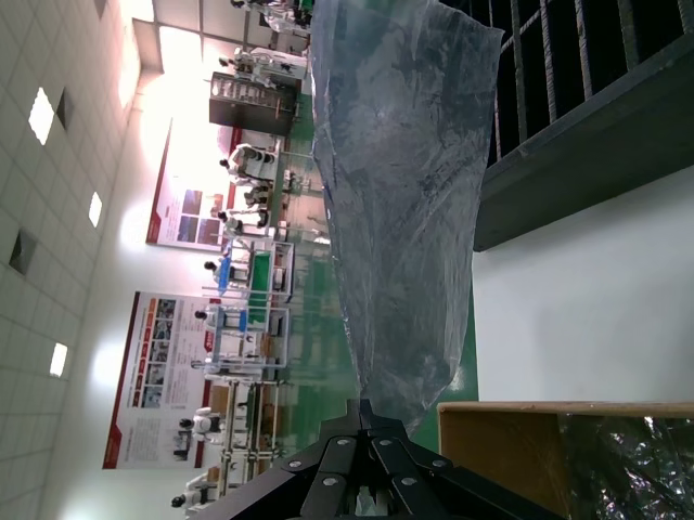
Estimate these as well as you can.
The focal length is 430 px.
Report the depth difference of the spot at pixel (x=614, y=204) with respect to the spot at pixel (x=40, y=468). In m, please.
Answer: -5.02 meters.
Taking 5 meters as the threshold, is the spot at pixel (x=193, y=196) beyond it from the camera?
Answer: Yes.
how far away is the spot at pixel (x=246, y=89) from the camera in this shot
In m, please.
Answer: 6.41 meters.
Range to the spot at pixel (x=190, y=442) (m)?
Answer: 5.94 meters.
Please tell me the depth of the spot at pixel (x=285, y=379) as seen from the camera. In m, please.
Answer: 5.91 meters.
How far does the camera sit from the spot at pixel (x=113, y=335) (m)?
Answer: 6.02 meters.
